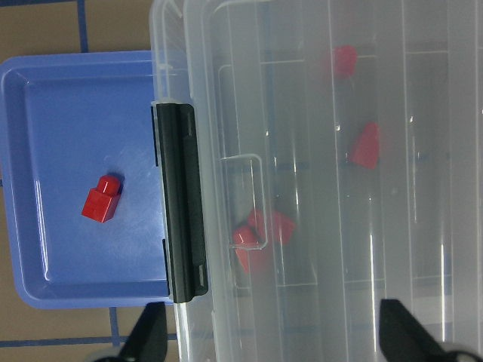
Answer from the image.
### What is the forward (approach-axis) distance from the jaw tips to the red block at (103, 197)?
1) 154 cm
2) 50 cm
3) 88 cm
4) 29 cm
4) 29 cm

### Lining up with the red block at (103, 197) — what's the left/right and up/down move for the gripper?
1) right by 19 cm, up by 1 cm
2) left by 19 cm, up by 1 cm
2) left by 19 cm, up by 1 cm

